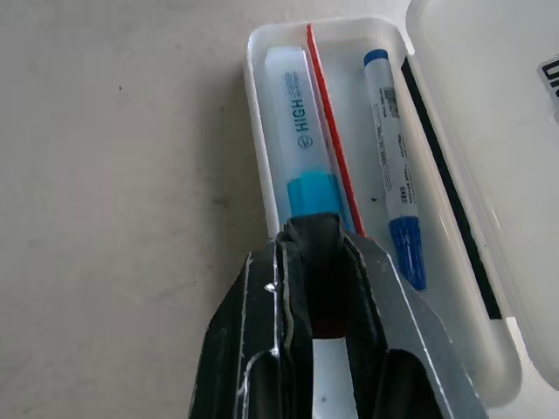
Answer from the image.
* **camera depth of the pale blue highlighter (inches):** 6.7
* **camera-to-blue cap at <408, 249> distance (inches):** 6.0
